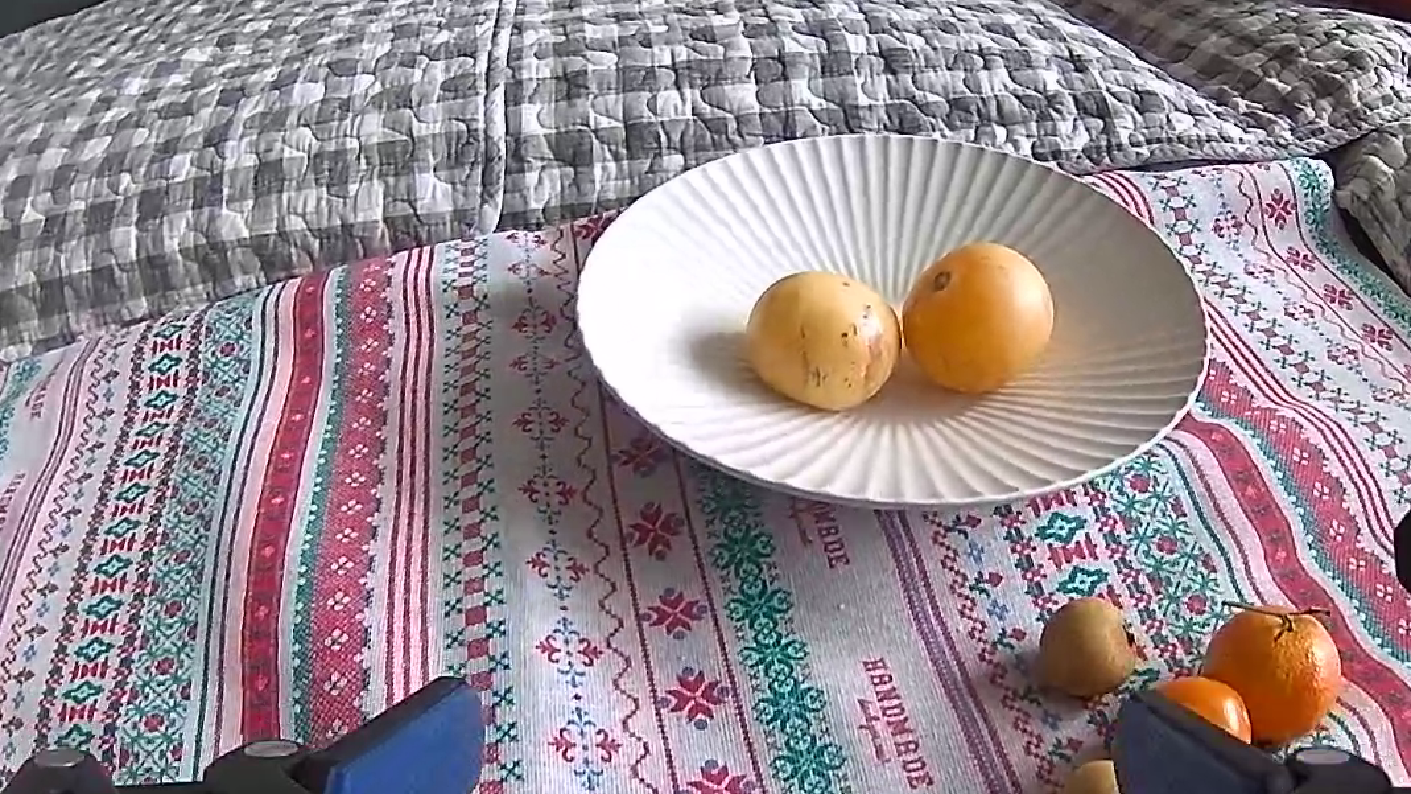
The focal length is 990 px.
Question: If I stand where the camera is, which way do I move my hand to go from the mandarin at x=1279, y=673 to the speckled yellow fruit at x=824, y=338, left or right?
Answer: left

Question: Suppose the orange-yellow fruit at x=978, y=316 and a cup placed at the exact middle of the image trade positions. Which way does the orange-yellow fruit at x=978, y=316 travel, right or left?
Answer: left

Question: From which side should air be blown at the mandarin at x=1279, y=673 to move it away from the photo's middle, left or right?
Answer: left

